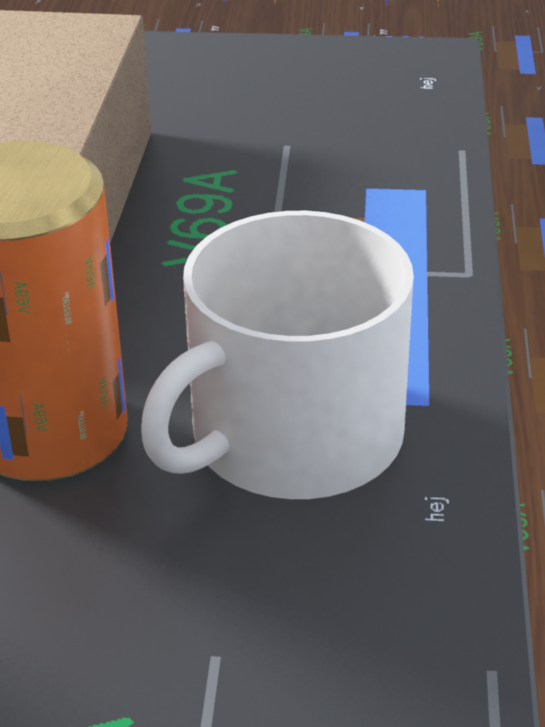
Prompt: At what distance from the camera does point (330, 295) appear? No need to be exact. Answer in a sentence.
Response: The distance between the lens and point (330, 295) is 59 cm.

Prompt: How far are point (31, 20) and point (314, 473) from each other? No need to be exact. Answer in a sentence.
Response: Point (31, 20) and point (314, 473) are 33 cm apart.

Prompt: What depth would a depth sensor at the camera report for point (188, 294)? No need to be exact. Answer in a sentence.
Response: Point (188, 294) sits 53 cm from the camera.

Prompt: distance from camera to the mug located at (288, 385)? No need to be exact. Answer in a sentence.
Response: The camera sees the mug located at (288, 385) at a depth of 52 cm.

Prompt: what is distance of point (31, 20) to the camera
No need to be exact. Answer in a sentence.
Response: The camera depth at point (31, 20) is 74 cm.

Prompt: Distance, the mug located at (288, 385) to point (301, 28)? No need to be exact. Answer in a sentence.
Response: distance from the mug located at (288, 385) to point (301, 28) is roughly 249 cm

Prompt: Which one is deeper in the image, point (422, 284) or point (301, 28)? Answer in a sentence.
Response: Looking at point (301, 28) and point (422, 284), the one further back is point (301, 28).

